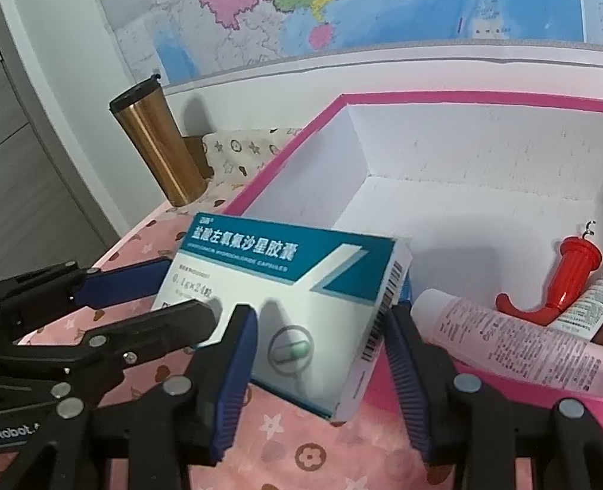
what is distance of the point at (79, 31) to the camera
Tell me briefly. -> The camera is 67.2 centimetres from the point at (79, 31).
Looking at this photo, what's the depth of the point at (213, 447)? Tell me briefly. -> 6.7 centimetres or so.
what is distance between the point at (295, 8) and the point at (79, 31)
Tell me briefly. -> Somewhere around 69.0 centimetres.
If you measured from the camera, would the point at (295, 8) or the point at (143, 22) be closer? Tell me briefly. -> That's the point at (295, 8).
How much distance separates the camera from the point at (250, 73)? Tell me briefly. -> It's roughly 46.1 centimetres from the lens.
In this image, which is closer: the point at (452, 431) or the point at (24, 110)? Tell me briefly. -> The point at (452, 431) sits closer.
